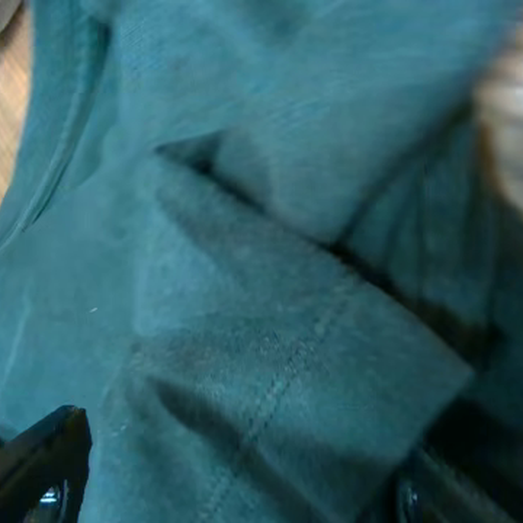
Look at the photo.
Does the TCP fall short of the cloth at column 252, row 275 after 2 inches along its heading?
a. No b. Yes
a
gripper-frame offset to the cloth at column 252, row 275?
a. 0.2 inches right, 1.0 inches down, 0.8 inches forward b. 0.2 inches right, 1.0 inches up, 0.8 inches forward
b
